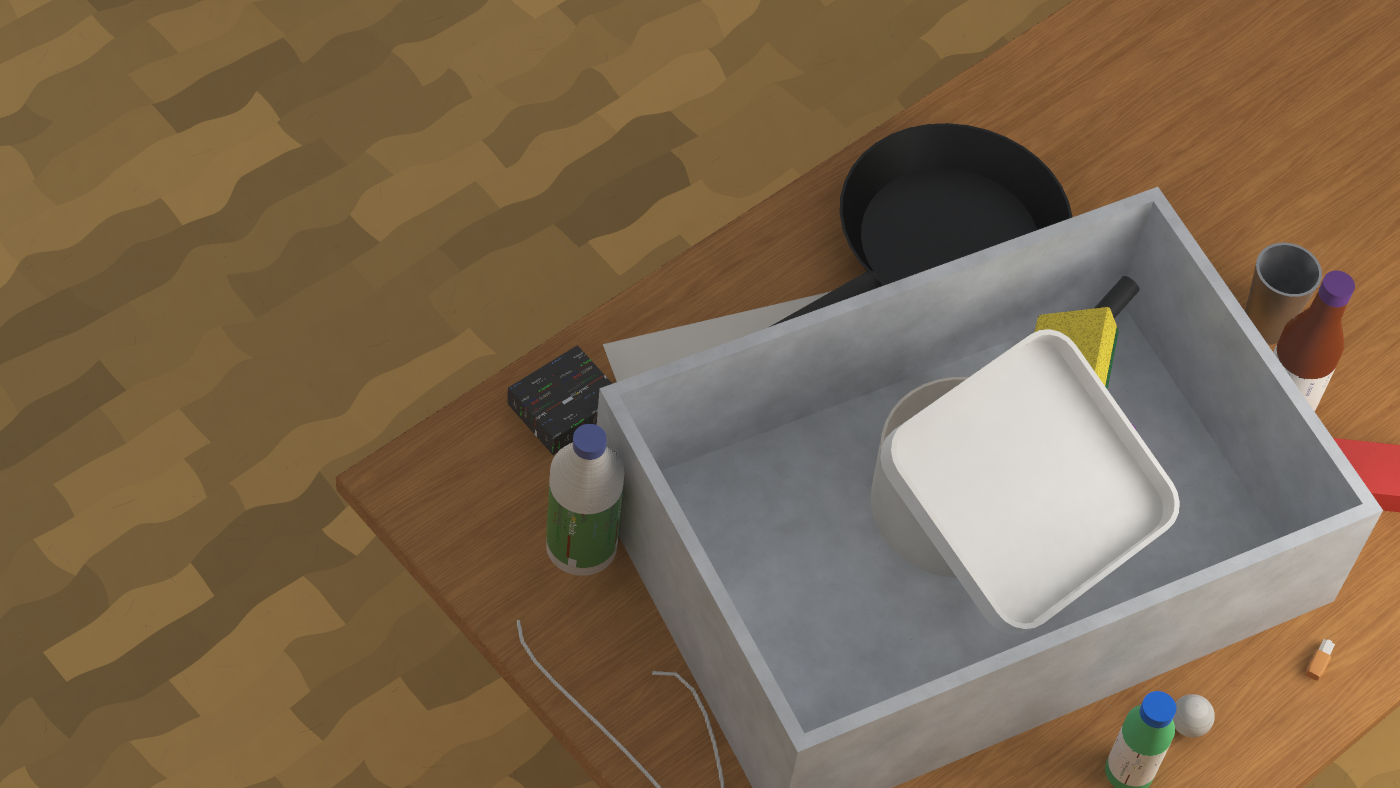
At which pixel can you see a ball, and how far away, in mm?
(1193, 716), 2574 mm

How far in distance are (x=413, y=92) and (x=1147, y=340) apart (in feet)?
4.187

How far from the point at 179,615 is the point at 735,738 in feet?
3.242

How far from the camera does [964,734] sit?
8.292 ft

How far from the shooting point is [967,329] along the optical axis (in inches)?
109.06

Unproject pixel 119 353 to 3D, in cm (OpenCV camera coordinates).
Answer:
(-71.9, -5.0, 348.3)

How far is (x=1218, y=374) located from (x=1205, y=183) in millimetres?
314

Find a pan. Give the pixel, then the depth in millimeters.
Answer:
(939, 202), 2920 millimeters

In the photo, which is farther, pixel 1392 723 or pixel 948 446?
pixel 1392 723

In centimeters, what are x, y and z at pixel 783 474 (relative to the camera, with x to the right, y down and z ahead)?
(8.1, 7.8, 272.5)

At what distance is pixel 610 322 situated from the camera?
2811mm

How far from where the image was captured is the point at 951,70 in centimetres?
383.4

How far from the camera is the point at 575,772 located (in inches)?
126.67

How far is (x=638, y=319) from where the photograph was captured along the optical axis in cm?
281.6

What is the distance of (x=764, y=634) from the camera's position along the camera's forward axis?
2627 millimetres

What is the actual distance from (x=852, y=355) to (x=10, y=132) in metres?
1.445

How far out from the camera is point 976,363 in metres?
2.813

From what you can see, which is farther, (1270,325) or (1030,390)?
(1270,325)

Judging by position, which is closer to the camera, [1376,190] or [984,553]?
[984,553]
